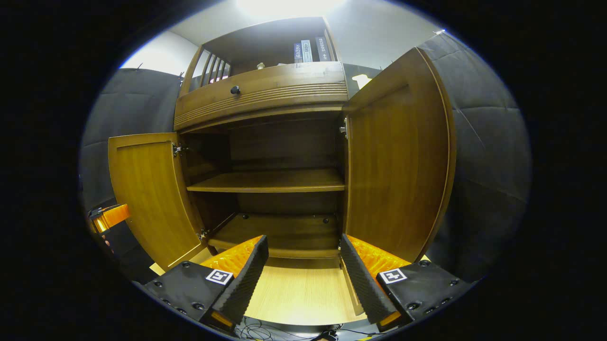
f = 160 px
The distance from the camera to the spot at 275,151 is 722 millimeters.
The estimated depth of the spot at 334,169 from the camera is 599 millimeters.
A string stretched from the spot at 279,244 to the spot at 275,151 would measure 482 millimeters.
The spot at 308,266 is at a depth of 530 millimeters.
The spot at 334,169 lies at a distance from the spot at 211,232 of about 640 millimeters.
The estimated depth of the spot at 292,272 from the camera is 496 millimeters.
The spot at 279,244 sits 555 millimeters from the camera.
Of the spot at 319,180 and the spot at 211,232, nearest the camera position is the spot at 319,180.
